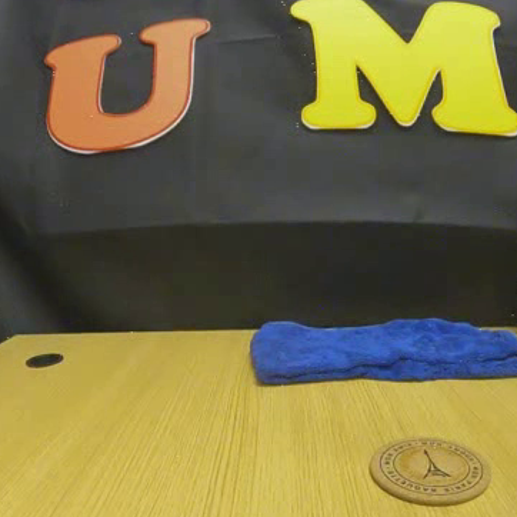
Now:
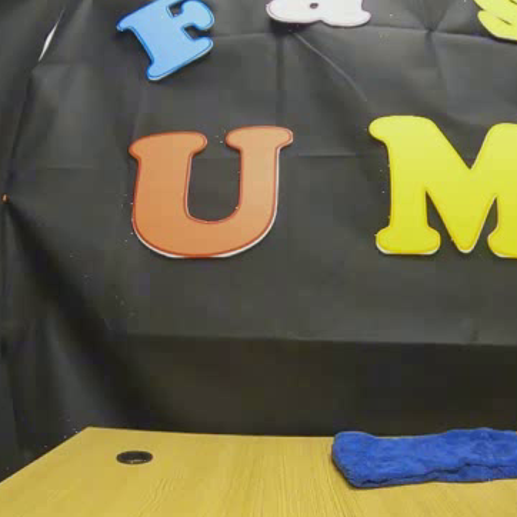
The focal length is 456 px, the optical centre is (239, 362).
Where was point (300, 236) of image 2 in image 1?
[219, 119]
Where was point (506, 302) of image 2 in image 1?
[456, 178]
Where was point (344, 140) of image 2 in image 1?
[266, 24]
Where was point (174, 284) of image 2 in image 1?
[89, 180]
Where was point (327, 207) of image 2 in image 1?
[248, 89]
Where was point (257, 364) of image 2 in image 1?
[178, 257]
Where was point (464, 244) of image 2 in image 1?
[404, 118]
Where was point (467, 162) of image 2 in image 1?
[405, 36]
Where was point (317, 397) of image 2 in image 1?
[247, 286]
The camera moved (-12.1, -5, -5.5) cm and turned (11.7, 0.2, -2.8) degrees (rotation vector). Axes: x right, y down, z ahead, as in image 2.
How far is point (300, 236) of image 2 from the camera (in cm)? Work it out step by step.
Same point in image 1: (219, 119)
Lens distortion: too large to triangulate
Depth ≈ 73.9 cm
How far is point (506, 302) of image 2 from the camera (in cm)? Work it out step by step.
Same point in image 1: (456, 178)
Lens distortion: too large to triangulate
Depth ≈ 66.8 cm
